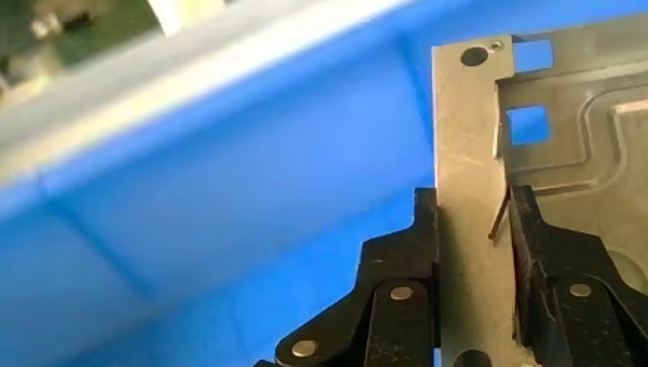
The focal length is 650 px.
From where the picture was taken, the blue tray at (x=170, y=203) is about 26 centimetres away.
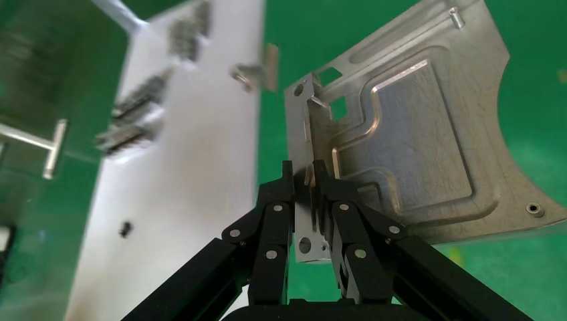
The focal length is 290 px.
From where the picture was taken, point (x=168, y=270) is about 47 centimetres away.
